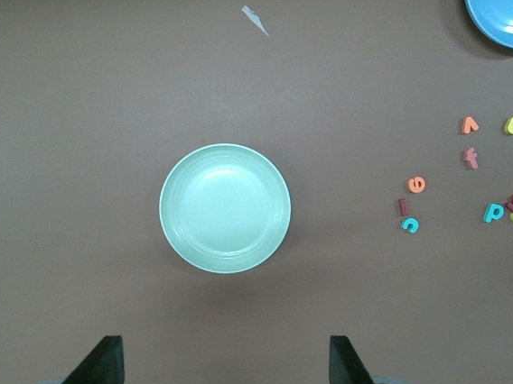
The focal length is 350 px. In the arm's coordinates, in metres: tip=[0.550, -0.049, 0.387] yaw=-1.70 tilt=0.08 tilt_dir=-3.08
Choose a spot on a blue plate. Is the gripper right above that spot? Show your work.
Blue plate: at (225, 200)
Going straight down, the gripper lands at: (239, 210)
Offset right in the picture ≈ -0.021 m
Offset up in the picture ≈ 0.016 m
Picture right, in the arm's axes = (cos(yaw), sin(yaw)) = (cos(-1.70), sin(-1.70)) = (-0.129, -0.992)
Picture up, in the arm's axes = (-sin(yaw), cos(yaw)) = (0.992, -0.129)
Move = offset right * picture right + offset up * picture up = -0.021 * (-0.129, -0.992) + 0.016 * (0.992, -0.129) = (0.019, 0.019) m
Goal = tip + move = (0.550, -0.049) + (0.019, 0.019) = (0.569, -0.030) m
Length of the move = sqrt(0.019^2 + 0.019^2) = 0.027 m
Lined up (within 0.02 m)? 0.027 >= 0.02, so no
